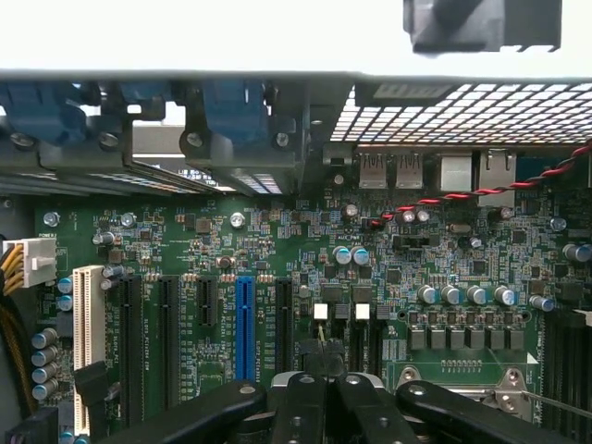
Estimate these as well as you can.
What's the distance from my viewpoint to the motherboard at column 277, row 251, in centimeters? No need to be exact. 20 centimeters
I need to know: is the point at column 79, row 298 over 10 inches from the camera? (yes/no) No
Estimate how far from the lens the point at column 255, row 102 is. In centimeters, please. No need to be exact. 7 centimeters
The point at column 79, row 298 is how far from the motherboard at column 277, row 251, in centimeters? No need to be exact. 10 centimeters
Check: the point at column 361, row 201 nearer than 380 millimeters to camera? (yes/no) Yes
